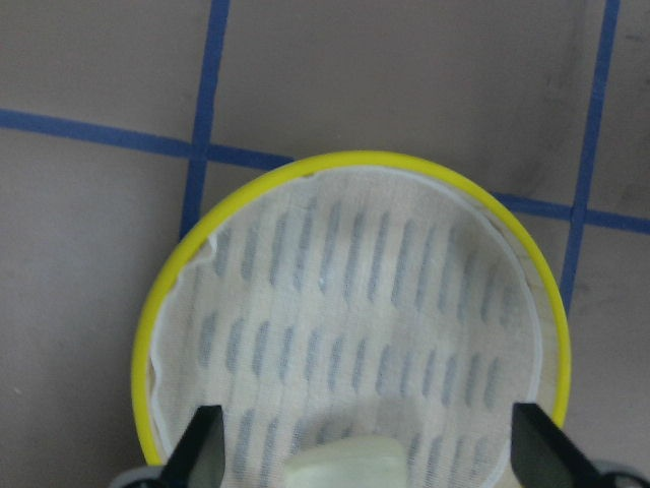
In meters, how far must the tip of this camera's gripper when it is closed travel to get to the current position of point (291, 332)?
0.105

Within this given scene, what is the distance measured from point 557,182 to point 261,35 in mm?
207

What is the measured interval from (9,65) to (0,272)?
11.3 centimetres

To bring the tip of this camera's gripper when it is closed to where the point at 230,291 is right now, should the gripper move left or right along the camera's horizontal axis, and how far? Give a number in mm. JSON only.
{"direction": "left", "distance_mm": 65}

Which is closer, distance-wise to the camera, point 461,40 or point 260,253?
point 260,253

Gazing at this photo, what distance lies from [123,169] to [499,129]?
8.97 inches

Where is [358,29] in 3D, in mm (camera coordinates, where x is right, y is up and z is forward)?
(17, 127, 280)

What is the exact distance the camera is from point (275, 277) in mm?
256

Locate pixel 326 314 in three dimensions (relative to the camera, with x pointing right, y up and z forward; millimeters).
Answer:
(-2, -40, 263)

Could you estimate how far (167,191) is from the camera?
269 millimetres

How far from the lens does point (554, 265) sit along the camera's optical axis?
1.017 feet

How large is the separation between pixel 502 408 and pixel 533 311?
0.204ft

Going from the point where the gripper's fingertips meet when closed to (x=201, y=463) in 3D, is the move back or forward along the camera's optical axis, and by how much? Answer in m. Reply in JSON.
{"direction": "back", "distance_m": 0.040}

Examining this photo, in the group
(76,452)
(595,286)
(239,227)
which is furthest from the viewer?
(595,286)

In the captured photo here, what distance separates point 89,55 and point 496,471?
13.03 inches

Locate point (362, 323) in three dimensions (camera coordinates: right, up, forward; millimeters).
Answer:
(18, -46, 266)

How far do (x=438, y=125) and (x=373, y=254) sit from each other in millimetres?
94

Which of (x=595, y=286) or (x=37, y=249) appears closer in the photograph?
(x=37, y=249)

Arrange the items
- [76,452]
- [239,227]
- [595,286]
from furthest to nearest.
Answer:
[595,286] > [76,452] > [239,227]

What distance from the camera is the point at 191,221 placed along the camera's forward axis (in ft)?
0.891

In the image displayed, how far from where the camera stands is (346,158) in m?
0.229

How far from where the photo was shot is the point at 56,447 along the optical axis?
0.268m

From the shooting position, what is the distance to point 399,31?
28.4cm

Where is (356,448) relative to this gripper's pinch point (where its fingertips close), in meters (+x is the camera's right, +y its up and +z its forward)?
(0.004, -0.059, 0.109)

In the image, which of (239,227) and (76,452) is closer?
(239,227)

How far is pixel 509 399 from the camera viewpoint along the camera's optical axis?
0.914 feet

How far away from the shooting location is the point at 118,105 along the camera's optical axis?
262 millimetres
